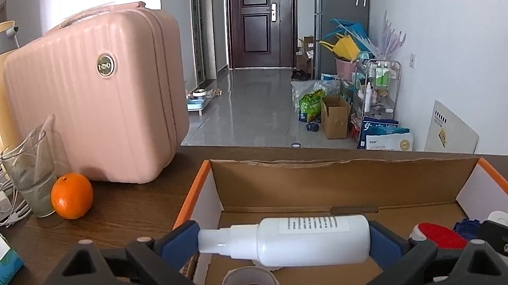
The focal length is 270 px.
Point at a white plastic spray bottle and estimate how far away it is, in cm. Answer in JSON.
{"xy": [285, 241], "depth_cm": 12.4}
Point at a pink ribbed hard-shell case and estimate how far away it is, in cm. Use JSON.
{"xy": [96, 98], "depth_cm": 26.7}
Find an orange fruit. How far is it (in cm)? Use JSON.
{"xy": [72, 196], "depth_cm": 26.2}
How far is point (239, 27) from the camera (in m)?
4.159
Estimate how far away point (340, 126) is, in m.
2.108
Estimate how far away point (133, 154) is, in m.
0.309
